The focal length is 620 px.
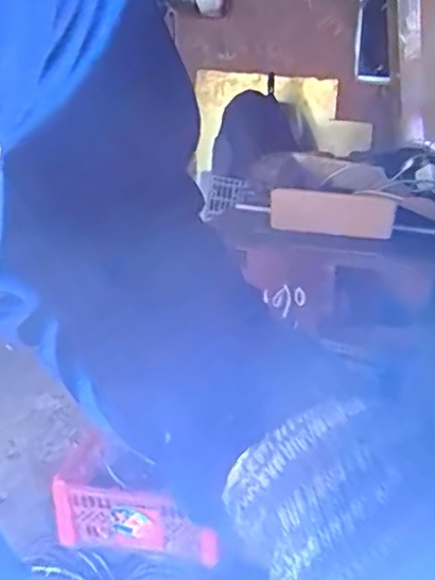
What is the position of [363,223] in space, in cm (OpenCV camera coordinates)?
(24.0, -10.9, 99.1)

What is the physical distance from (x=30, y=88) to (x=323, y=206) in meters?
0.820

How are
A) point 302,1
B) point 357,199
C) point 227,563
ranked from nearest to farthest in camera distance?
1. point 357,199
2. point 227,563
3. point 302,1

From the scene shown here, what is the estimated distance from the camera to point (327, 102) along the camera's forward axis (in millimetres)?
1960

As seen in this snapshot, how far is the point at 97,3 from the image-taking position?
22.8cm

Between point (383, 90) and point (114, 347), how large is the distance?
1.126m

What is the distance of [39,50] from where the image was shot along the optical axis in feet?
0.717

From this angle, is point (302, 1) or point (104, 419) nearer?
point (104, 419)

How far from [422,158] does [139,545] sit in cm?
90.4

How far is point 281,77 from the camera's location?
203.3 cm

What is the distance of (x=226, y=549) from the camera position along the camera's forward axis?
117.2cm

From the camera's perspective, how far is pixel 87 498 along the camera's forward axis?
3.967 feet

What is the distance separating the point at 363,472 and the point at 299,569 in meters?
0.033

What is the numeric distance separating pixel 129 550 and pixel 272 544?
1.135 m

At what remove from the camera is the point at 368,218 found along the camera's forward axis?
0.988m

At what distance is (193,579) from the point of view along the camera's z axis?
116.7 cm

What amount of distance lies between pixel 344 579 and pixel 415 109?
4.032 feet

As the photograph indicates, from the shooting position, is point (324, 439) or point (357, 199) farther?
point (357, 199)

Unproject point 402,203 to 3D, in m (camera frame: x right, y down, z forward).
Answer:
(0.305, -0.143, 0.987)

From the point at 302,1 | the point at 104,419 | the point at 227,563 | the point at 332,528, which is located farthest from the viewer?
the point at 302,1

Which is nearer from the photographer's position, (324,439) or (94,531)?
(324,439)

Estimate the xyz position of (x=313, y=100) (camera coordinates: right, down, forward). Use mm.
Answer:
(317, -625, 1987)

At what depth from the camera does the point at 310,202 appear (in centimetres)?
100.9
